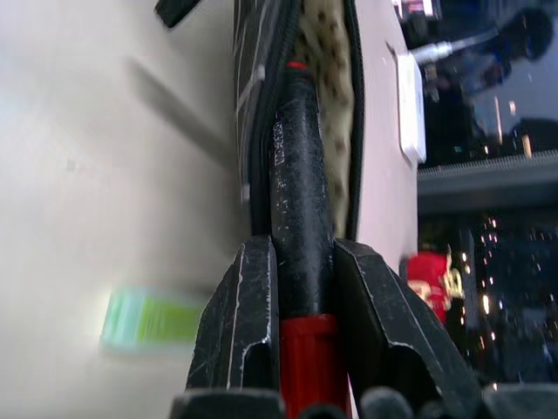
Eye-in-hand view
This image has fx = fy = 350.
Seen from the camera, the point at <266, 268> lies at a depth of 3.1 in.
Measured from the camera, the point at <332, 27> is 5.9 in away.
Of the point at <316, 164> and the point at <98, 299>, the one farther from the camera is the point at <98, 299>.
